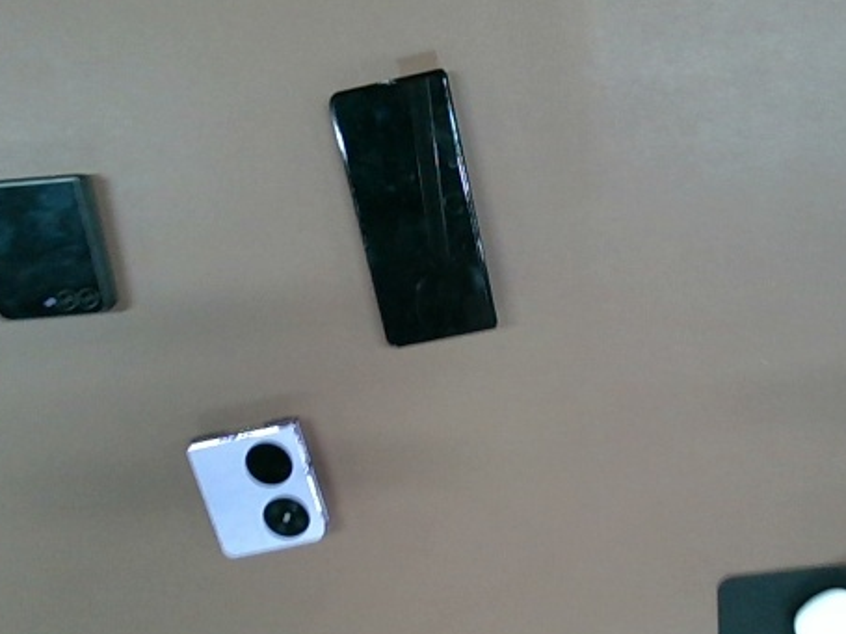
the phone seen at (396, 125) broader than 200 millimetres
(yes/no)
No

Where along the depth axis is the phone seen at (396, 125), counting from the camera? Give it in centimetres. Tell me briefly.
In camera coordinates, the phone seen at (396, 125) has a depth of 42.2 centimetres.

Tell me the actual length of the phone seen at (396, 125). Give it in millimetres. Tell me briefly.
Physically, the phone seen at (396, 125) is about 153 millimetres in length.

